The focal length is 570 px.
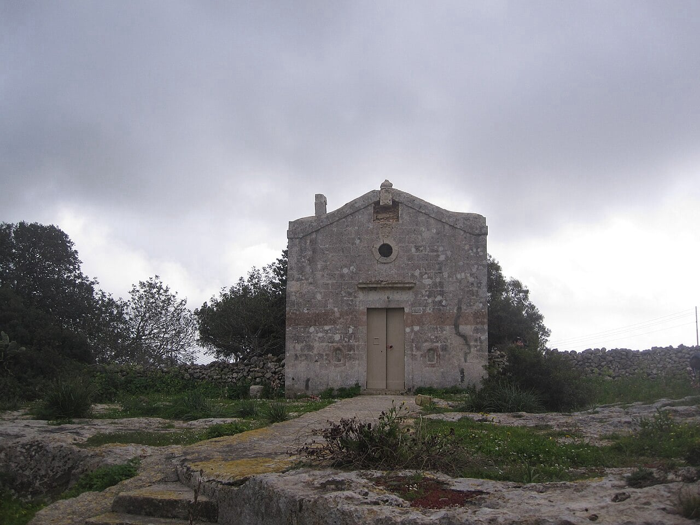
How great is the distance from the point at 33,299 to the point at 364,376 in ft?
49.3

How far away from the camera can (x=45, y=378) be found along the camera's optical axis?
1736cm

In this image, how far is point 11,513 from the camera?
6.07 m

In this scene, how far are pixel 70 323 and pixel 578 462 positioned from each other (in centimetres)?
2363

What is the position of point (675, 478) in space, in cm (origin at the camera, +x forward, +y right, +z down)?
(373, 213, 142)

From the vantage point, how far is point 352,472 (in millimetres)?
4453

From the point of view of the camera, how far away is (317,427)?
26.6ft

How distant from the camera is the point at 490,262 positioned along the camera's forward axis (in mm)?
28297

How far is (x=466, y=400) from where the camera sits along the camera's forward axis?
11562 mm

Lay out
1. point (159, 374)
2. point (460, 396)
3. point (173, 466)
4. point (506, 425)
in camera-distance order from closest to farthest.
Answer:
point (173, 466) → point (506, 425) → point (460, 396) → point (159, 374)

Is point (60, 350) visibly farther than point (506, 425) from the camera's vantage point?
Yes

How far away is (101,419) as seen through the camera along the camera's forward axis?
33.8ft

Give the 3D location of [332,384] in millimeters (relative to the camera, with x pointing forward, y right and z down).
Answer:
(16766, -507, 3594)

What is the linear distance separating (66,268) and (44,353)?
7742mm

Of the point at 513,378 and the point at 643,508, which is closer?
the point at 643,508

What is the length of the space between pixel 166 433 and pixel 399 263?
9820 millimetres

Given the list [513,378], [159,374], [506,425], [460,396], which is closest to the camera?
[506,425]

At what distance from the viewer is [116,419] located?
33.8ft

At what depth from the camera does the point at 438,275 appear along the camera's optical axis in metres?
17.0

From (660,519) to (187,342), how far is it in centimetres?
2593

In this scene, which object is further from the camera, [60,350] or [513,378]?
[60,350]

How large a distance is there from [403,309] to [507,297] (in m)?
11.6

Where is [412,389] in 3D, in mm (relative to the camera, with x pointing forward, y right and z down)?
(16438, 1790, 3666)
